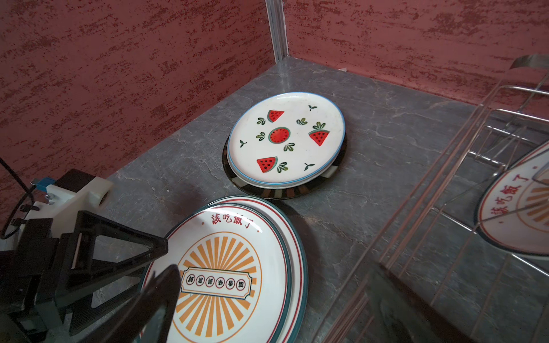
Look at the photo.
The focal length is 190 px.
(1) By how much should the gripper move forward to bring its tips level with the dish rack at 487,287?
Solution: 0.065 m.
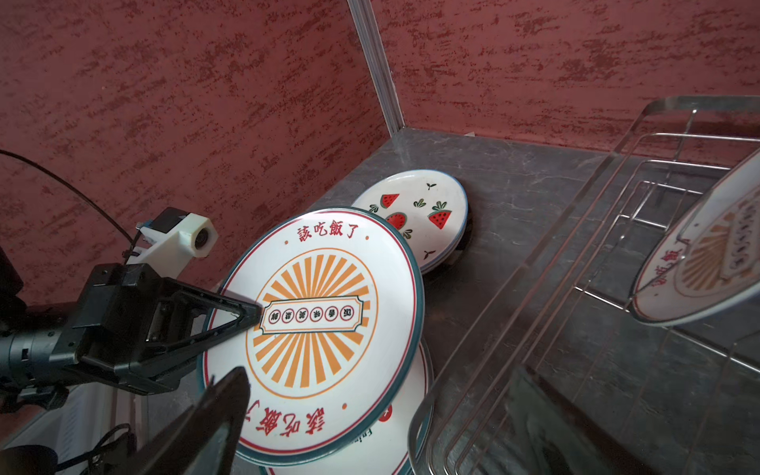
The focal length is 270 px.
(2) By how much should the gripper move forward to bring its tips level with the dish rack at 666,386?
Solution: 0.080 m.
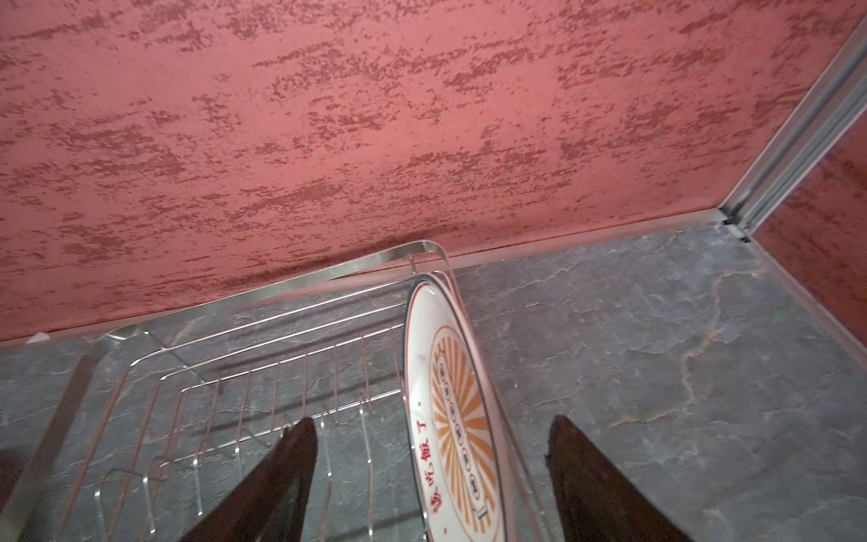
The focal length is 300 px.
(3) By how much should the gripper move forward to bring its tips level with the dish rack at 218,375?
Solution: 0.189 m.
